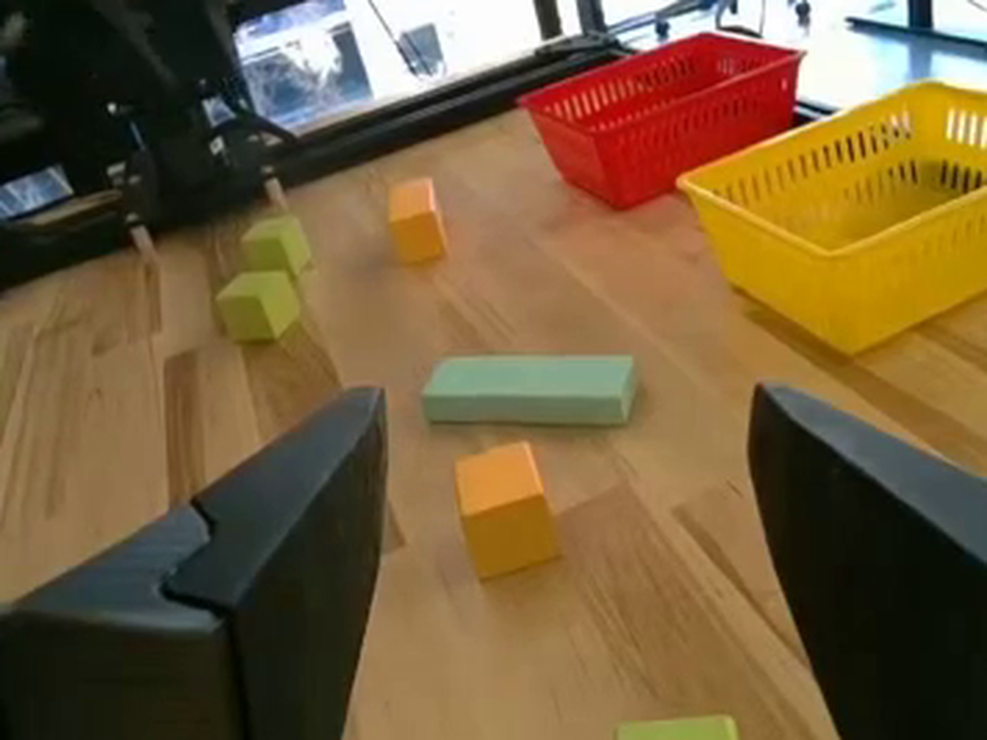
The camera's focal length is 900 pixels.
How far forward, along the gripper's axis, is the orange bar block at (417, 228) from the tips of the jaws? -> That'd be 16.3 inches.
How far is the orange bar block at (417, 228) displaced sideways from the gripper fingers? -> Best guess: 2.3 inches left.
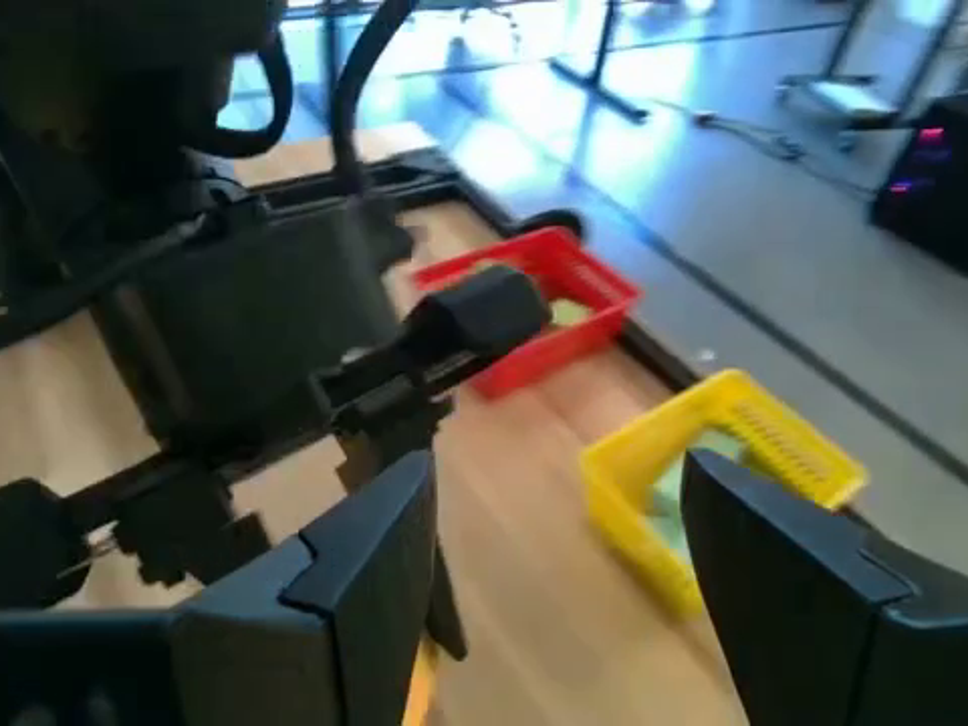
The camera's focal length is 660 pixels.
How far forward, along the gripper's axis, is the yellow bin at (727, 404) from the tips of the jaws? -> That'd be 13.0 inches.
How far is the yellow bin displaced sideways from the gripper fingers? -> Best guess: 5.8 inches right.
